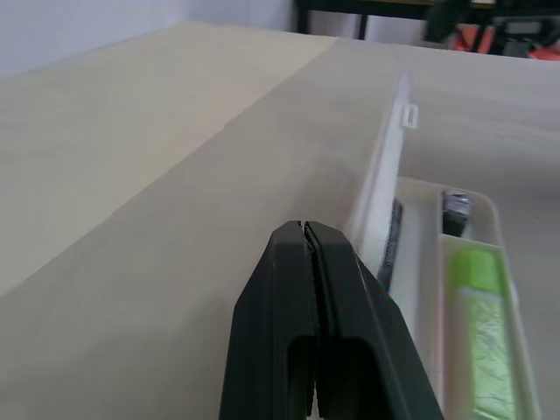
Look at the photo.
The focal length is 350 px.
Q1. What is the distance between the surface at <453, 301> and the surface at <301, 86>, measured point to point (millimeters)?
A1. about 380 mm

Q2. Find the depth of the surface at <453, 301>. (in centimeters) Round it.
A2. about 17 cm

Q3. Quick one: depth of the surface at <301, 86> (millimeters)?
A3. about 477 mm

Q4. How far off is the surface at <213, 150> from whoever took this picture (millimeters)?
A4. about 323 mm

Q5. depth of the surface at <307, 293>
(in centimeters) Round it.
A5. about 6 cm

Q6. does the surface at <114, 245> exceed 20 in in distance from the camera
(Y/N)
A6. N

